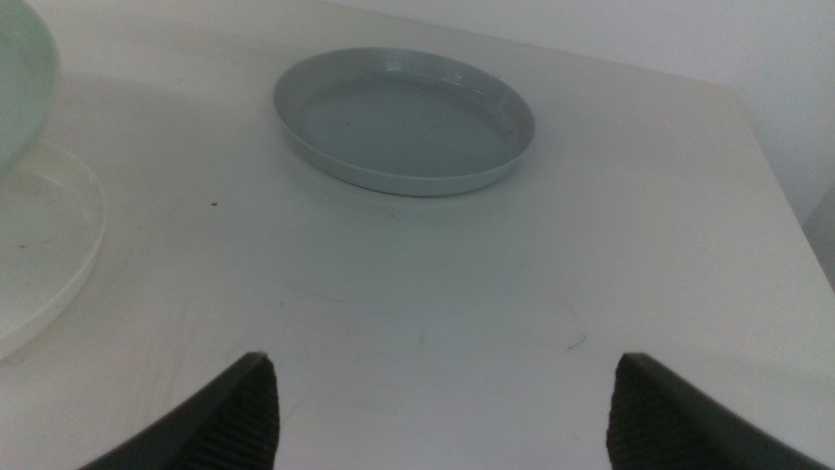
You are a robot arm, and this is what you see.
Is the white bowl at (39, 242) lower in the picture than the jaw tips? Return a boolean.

false

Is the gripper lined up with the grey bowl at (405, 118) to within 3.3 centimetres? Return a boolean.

true

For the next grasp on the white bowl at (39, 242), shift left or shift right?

left

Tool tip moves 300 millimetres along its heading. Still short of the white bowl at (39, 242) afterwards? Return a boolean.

false

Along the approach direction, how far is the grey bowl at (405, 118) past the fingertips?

34.2 centimetres

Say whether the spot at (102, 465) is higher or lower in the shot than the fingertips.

lower

